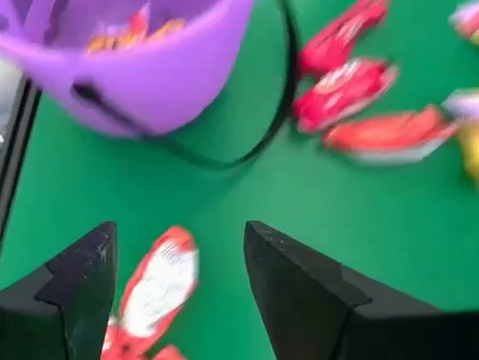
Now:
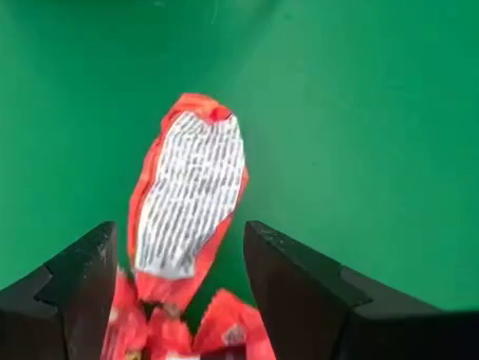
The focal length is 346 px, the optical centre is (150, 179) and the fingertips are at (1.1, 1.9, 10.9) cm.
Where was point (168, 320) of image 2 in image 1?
[134, 357]
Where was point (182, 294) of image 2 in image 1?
[145, 344]
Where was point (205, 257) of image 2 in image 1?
[162, 326]
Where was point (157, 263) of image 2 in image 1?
[134, 324]
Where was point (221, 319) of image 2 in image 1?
out of view
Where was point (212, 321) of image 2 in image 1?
out of view
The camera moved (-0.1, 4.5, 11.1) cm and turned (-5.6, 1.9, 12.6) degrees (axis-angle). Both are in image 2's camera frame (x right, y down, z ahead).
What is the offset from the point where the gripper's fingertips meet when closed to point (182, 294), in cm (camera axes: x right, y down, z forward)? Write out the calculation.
In image 1: (145, 344)
Lens distortion: small, but the shift is too small to rely on once the turn is undone
Estimated depth ≈ 12.2 cm
Right of the camera = (x - centre x) · depth / focal length = (182 - 150) · 12.2 / 346 = 1.1 cm
Down from the camera = (y - centre y) · depth / focal length = (294 - 179) · 12.2 / 346 = 4.1 cm
From the fingertips = (right, down, depth) - fingertips = (1.1, 4.1, 12.2) - (1.1, 1.9, 10.9) = (0.0, 2.2, 1.3) cm
Would closing now pinch that exact spot? no
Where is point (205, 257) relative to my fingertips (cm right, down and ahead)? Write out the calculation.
In image 1: (162, 326)
Lens distortion: small
With the camera's turn undone = (162, 326) rotated by (5.6, -1.9, -12.6) degrees = (177, 283)
Shift in x = 177 - 205 = -28 px
Pixels from centre = 177 - 150 = 27 px
Depth = (focal length · move right - pixels from centre · move ahead) / shift = (346 · (-0.1) - 27 · 11.1) / (-28) = (-34.6 - 299.7) / (-28) = -334.3 / (-28) = 11.9 cm
Right of the camera = (x - centre x) · depth / focal length = (205 - 150) · 11.9 / 346 = 1.9 cm
Down from the camera = (y - centre y) · depth / focal length = (257 - 179) · 11.9 / 346 = 2.7 cm
From the fingertips = (right, down, depth) - fingertips = (1.9, 2.7, 11.9) - (1.1, 1.9, 10.9) = (0.8, 0.8, 1.0) cm
Would closing now pinch that exact spot? maybe
